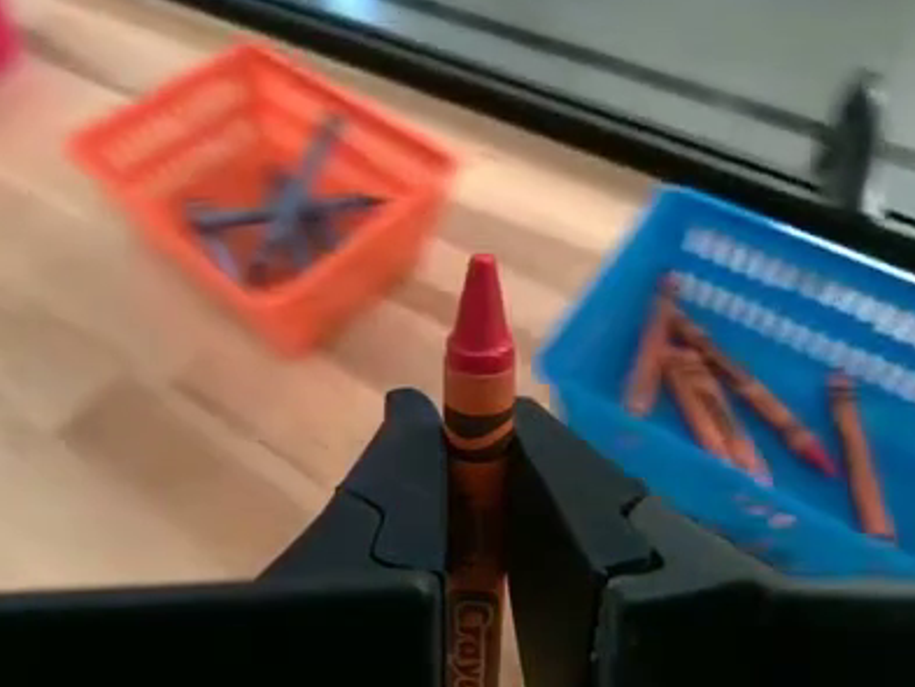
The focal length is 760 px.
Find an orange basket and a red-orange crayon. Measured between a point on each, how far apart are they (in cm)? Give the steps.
Orange basket: pixel (201, 140), depth ≈ 39.3 cm
Red-orange crayon: pixel (750, 390), depth ≈ 30.2 cm
Difference across the image ≈ 27.3 cm
Depth difference = 39.3 − 30.2 = 9.1 cm
Straight-line distance = √(difference across the image² + depth difference²) = √(27.3² + 9.1²) = 28.8 cm
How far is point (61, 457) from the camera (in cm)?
30.7
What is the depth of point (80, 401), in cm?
32.4
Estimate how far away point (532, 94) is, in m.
0.43
